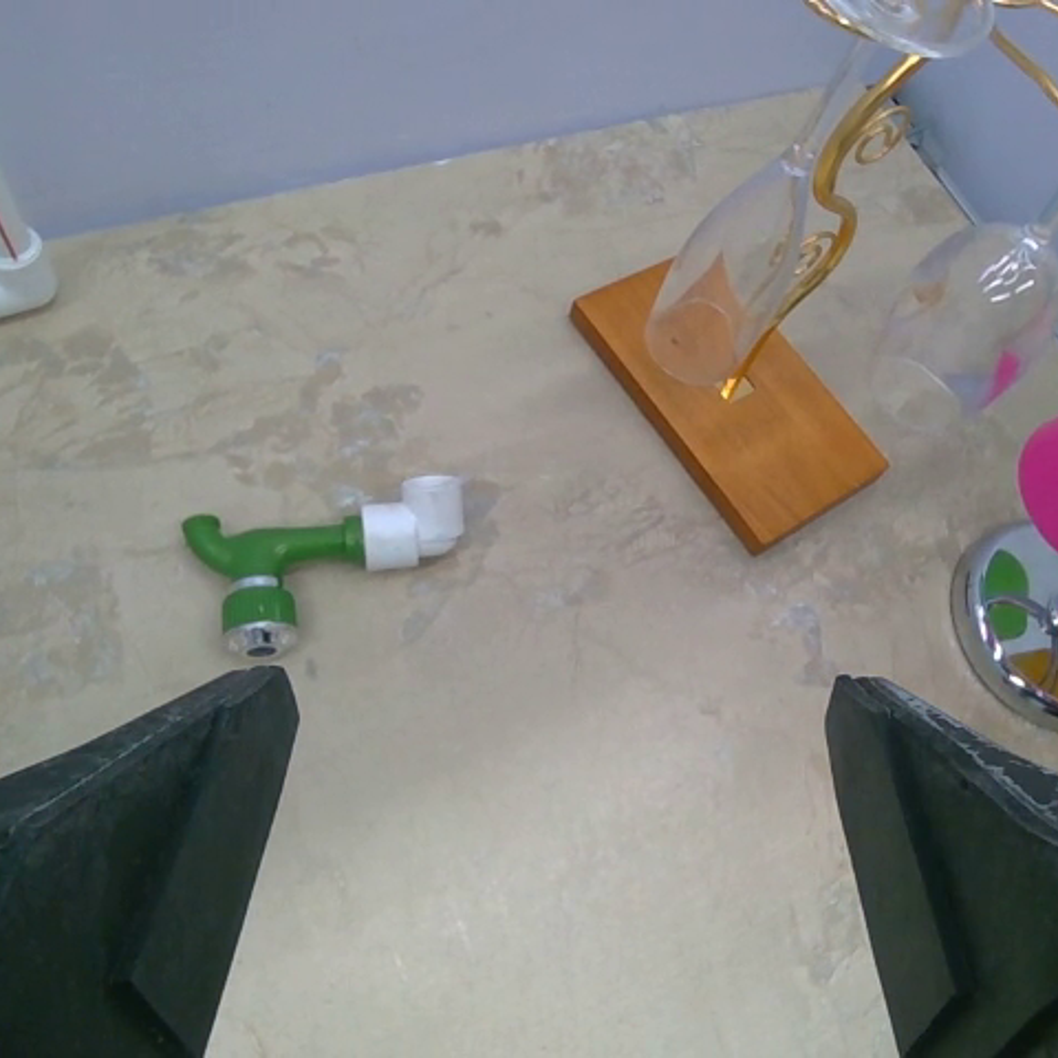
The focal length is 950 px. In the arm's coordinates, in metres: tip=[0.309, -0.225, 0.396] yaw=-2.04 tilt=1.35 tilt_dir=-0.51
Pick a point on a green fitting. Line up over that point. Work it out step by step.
Green fitting: pixel (252, 556)
Spot straight below the gripper: (429, 939)
Offset right in the picture ≈ -0.114 m
Offset up in the picture ≈ 0.185 m
Picture right, in the arm's axes = (cos(yaw), sin(yaw)) = (cos(-2.04), sin(-2.04)) = (-0.452, -0.892)
Picture up, in the arm's axes = (-sin(yaw), cos(yaw)) = (0.892, -0.452)
Move = offset right × picture right + offset up × picture up = -0.114 × (-0.452, -0.892) + 0.185 × (0.892, -0.452) = (0.217, 0.018) m
Target = tip + move = (0.309, -0.225) + (0.217, 0.018) = (0.526, -0.207) m
Length of the move = √(0.217² + 0.018²) = 0.218 m
Lined up before the move (within 0.02 m)? 0.218 ≥ 0.02, so no
